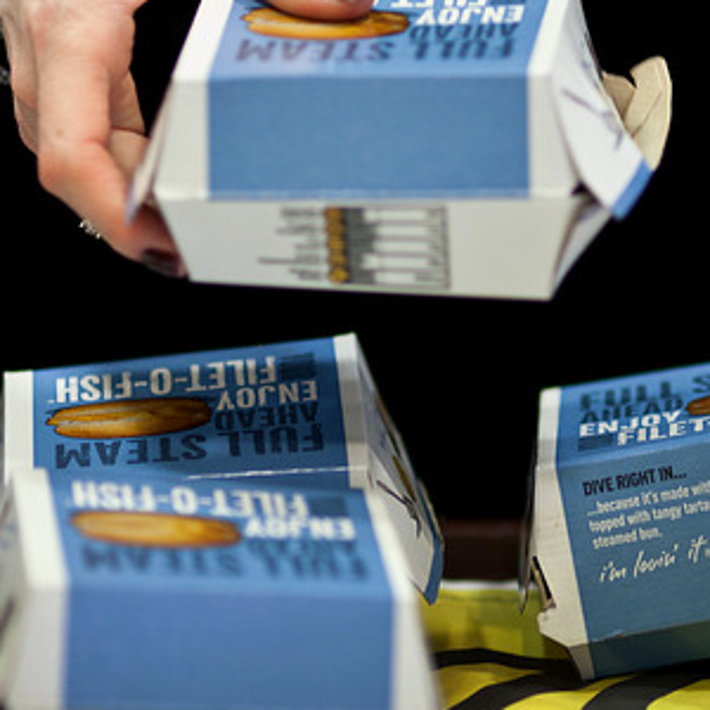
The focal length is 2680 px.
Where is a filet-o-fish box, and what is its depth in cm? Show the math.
Position in the image: (401, 140)
Edge pixels: (145, 159), (666, 121)
Span in pixels = sqrt((666 - 145)^2 + (159 - 121)^2) = 522 px
Real span ≈ 13.0 cm
Depth = focal length * real span / span in pixels = 2680 * 13.0 / 522 = 66.7 cm
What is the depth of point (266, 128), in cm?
66.7
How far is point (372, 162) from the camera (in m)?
0.664
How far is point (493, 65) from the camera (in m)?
0.667
